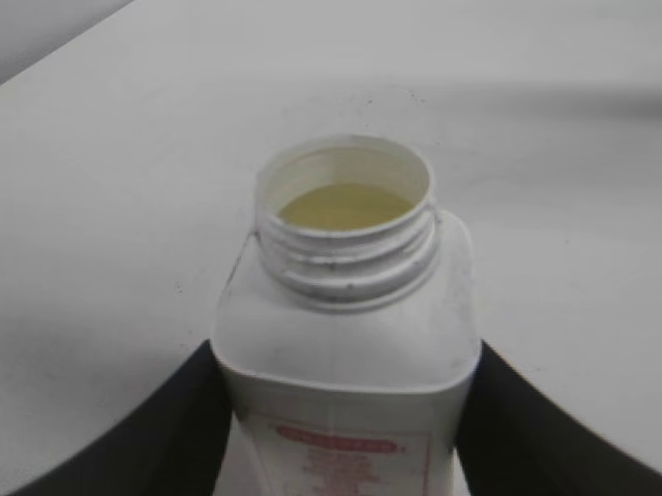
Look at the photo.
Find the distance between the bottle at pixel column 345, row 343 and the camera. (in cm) about 10.0 cm
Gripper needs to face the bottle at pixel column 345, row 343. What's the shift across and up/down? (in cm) right by 0.0 cm, then up by 2.0 cm
